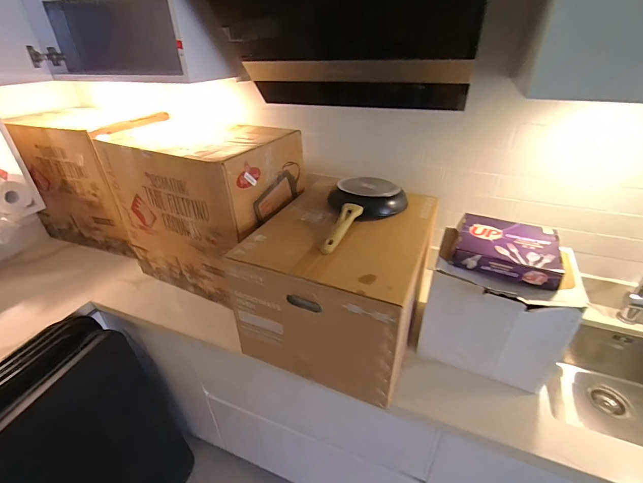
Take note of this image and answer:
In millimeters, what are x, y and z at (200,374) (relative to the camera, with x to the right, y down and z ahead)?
(-432, 474, 1149)

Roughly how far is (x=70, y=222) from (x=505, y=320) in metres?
1.59

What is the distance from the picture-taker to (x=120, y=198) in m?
1.05

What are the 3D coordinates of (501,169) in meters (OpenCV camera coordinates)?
(0.630, -0.251, 1.127)

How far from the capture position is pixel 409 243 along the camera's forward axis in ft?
2.62

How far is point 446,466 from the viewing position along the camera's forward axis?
1.11m

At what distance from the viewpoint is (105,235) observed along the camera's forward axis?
1.32 metres

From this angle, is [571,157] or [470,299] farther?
[571,157]

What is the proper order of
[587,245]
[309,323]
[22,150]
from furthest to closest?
[22,150] → [587,245] → [309,323]

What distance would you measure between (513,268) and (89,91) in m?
1.85

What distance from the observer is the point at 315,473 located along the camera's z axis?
48.51 inches

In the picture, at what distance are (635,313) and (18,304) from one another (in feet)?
6.69

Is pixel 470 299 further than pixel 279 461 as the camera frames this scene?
No

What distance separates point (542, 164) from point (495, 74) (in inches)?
14.30

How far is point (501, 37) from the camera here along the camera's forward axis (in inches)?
29.18

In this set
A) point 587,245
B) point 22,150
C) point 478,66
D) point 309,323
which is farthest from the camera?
point 22,150

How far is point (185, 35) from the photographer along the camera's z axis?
0.78m

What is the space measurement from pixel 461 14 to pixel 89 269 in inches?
58.62

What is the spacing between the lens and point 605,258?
39.32 inches

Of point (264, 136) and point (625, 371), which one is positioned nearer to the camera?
point (264, 136)

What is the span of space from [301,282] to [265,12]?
117.2 centimetres

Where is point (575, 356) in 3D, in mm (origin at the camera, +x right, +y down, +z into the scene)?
(901, 408, 1143)

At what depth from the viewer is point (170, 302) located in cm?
113.2
